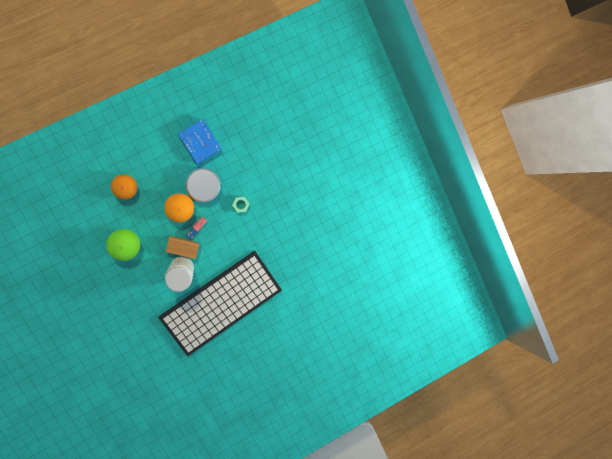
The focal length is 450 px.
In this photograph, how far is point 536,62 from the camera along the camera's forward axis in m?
2.10

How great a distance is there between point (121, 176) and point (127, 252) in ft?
0.60

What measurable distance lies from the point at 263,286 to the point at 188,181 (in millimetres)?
332

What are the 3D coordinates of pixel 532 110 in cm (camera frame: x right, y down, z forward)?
(93.2, -49.1, 191.0)

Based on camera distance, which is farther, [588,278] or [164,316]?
[588,278]

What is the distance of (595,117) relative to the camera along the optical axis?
1653 mm

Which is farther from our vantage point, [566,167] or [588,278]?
[588,278]

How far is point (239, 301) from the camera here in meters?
1.18

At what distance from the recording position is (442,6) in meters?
1.98

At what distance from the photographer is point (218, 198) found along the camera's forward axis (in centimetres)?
115.7

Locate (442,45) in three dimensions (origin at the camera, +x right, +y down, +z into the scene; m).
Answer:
(0.589, -0.804, 1.998)

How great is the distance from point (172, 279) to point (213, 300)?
0.19 metres

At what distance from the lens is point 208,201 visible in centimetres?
112.3

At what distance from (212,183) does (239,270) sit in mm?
234

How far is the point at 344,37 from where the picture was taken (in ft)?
3.90

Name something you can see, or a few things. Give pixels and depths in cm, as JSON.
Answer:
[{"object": "box", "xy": [199, 141], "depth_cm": 110.7}, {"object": "can", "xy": [203, 185], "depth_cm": 111.2}, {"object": "jar", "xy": [179, 274], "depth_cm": 100.8}, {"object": "block", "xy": [182, 247], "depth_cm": 111.9}]

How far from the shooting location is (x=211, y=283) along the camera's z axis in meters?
1.16

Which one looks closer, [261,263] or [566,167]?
[261,263]
